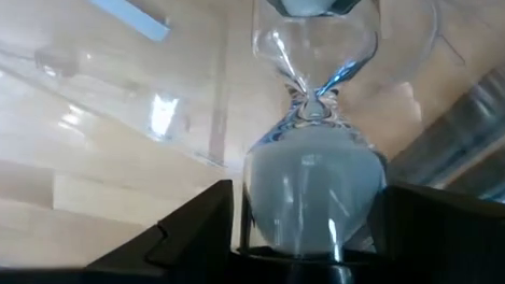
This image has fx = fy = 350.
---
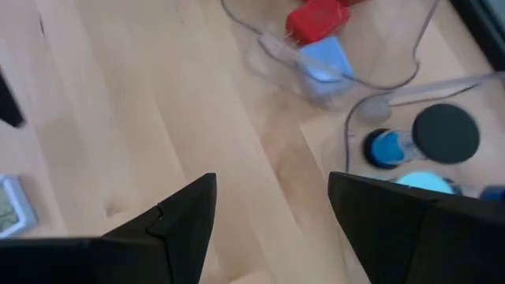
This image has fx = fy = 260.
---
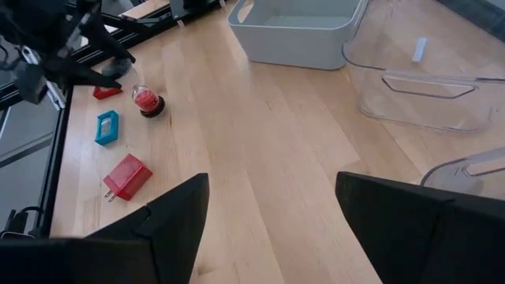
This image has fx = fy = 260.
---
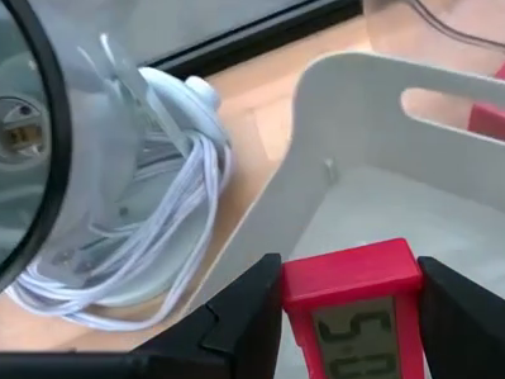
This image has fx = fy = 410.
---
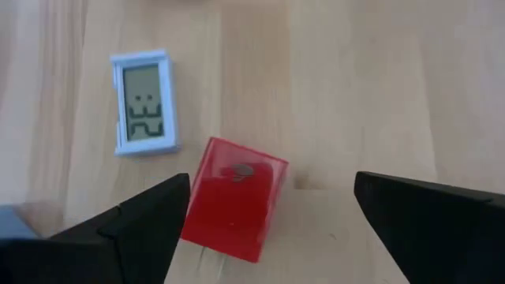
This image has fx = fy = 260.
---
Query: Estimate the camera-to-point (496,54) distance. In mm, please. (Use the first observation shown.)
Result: Approx. 153 mm
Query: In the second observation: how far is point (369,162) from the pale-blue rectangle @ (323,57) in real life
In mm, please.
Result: Approx. 125 mm
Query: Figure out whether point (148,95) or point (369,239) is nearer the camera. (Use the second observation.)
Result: Point (369,239)
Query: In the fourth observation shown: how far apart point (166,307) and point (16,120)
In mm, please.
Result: Approx. 113 mm
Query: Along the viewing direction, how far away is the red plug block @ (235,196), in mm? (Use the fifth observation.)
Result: Approx. 134 mm
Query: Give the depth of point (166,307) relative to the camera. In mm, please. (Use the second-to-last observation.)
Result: Approx. 225 mm
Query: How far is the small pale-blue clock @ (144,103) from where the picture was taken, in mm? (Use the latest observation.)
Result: Approx. 156 mm
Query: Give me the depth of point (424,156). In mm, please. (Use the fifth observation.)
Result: Approx. 167 mm
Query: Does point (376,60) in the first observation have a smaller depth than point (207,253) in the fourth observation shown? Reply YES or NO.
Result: YES
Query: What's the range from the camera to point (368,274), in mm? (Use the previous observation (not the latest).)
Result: Approx. 92 mm
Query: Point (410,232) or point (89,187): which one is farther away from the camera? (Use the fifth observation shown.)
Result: Point (89,187)
